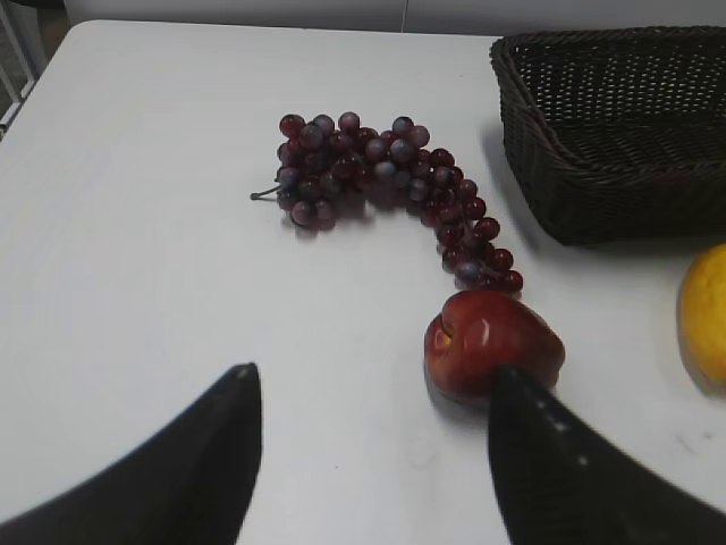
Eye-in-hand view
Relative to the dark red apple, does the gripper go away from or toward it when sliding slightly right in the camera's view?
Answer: toward
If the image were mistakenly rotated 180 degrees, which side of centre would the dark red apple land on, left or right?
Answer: left
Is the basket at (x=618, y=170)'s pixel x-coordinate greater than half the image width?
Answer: yes
